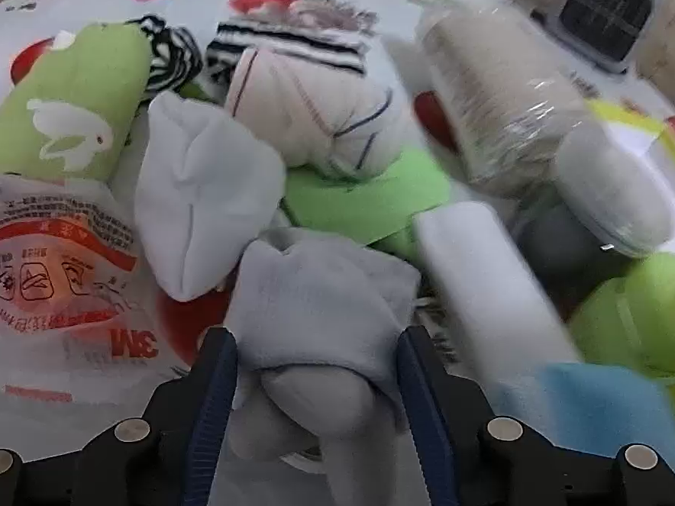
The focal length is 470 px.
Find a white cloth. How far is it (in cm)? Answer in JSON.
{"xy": [210, 187], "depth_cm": 14.4}
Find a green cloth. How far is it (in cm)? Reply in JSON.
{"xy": [62, 125], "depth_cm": 16.3}
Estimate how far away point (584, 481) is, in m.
0.064
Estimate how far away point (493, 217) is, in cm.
19.6
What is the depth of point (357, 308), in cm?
12.2
